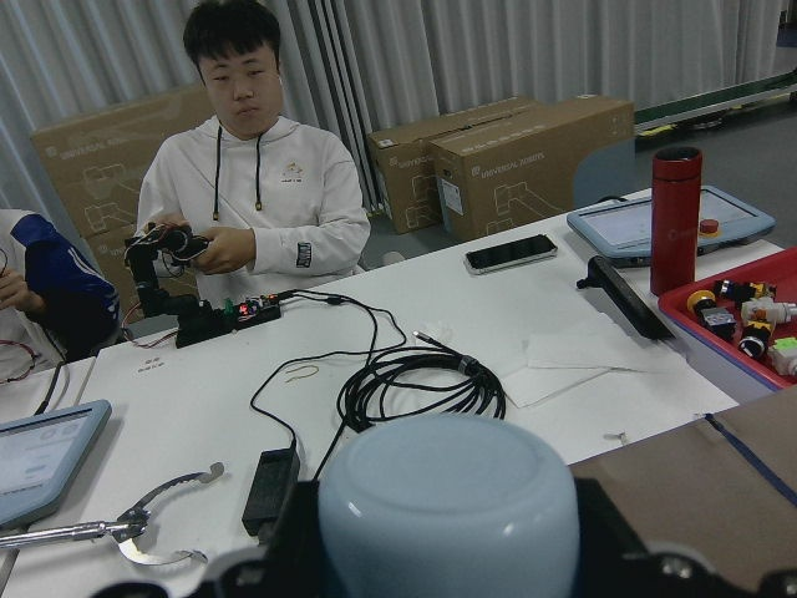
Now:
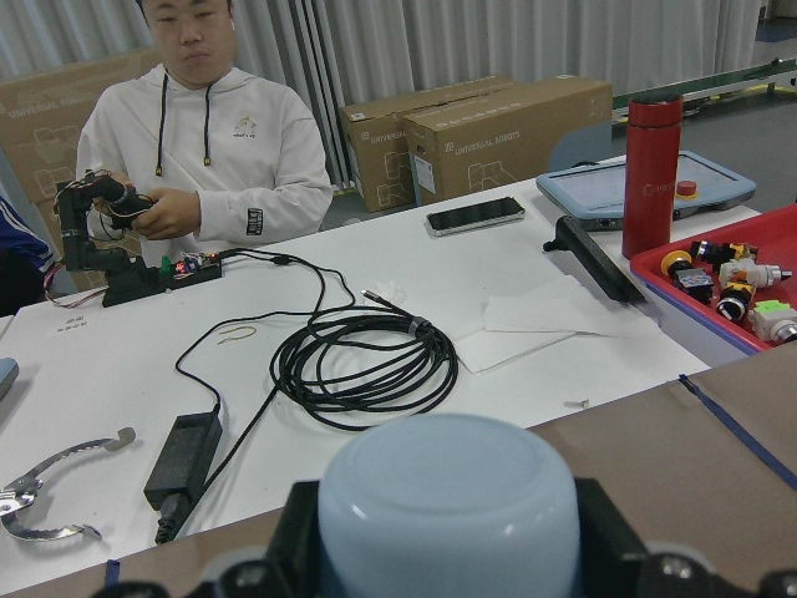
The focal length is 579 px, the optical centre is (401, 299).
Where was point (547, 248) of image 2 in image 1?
[580, 286]
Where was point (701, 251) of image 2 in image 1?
[724, 289]
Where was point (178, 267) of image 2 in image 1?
[241, 309]
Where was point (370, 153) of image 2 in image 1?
[398, 177]
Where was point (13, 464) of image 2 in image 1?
[118, 496]
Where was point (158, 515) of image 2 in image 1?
[256, 540]
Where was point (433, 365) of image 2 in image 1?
[484, 401]
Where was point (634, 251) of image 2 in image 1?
[662, 290]
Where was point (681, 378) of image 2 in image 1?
[707, 416]
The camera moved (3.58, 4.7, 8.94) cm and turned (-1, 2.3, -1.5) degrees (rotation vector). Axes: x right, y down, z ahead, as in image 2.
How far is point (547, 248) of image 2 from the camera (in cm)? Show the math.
Match in image 1: (580, 286)
Lens distortion: small
Without the rotation = (580, 286) rotated by (1, -2.3, 1.5) degrees = (555, 280)
Shift in y = 280 - 248 = 32 px
Pixels from centre = 280 - 299 = -19 px
Depth = (focal length × move down - pixels from centre × move ahead) / shift = (579 × 4.7 - (-19) × 8.94) / 32 = (2721.3 - (-169.86)) / 32 = 2891.16 / 32 = 90.3 cm
